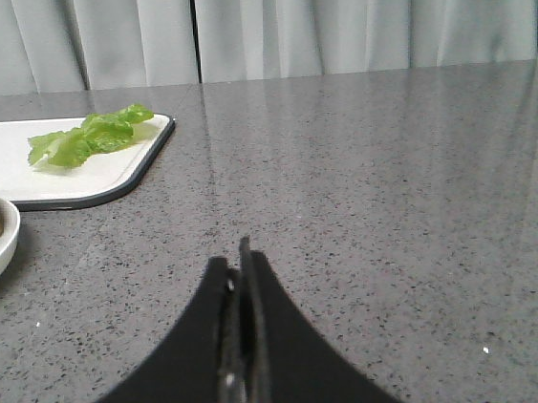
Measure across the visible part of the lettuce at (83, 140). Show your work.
True span: about 13.4 cm
Opposite edges: (28, 162), (152, 113)
Apparent span = sqrt((152 - 28)^2 + (162 - 113)^2) = 133 px
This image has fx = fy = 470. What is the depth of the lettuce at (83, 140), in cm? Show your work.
Distance = focal length * true span / apparent span = 470 * 13.4 / 133 = 47.4 cm
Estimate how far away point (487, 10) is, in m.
0.70
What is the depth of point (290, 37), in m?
0.72
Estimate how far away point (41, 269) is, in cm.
30.7
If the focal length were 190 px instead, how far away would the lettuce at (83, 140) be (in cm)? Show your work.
Distance = focal length * true span / apparent span = 190 * 13.4 / 133 = 19.1 cm
